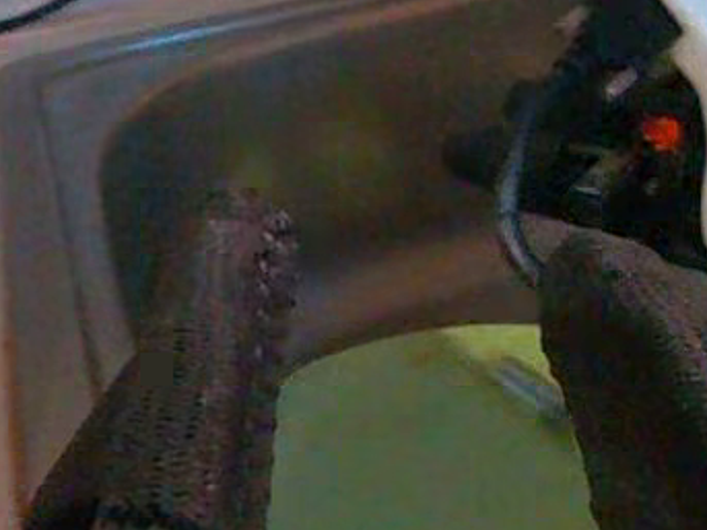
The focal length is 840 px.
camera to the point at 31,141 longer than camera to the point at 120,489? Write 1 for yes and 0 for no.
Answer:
1
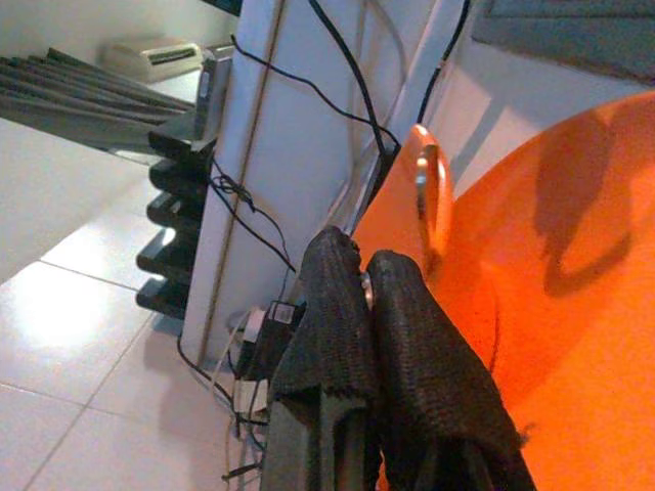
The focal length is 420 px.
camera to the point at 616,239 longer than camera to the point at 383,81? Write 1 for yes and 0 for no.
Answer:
0
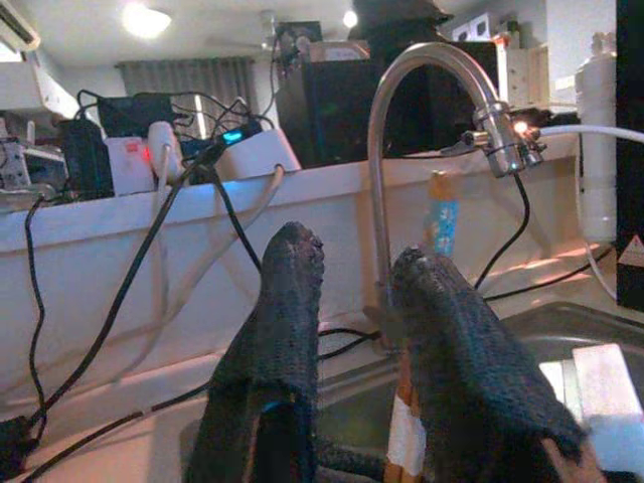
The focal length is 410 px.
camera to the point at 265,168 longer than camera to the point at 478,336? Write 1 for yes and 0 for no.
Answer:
1
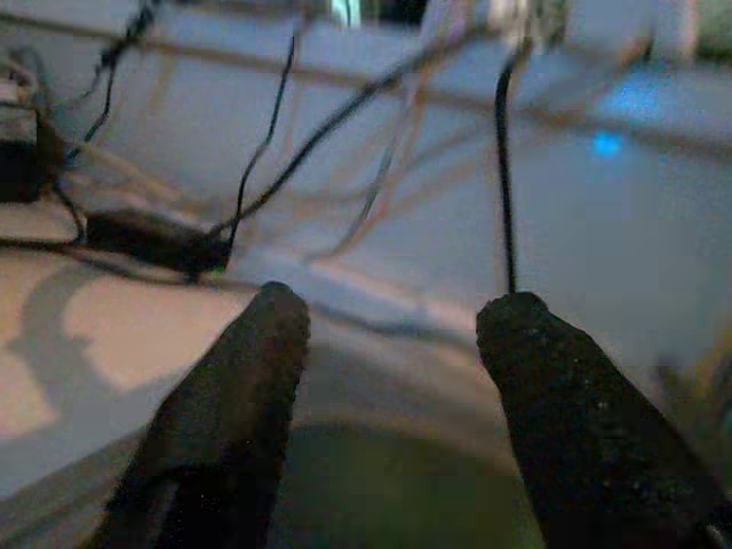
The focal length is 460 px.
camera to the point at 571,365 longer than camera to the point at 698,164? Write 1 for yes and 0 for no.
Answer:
0
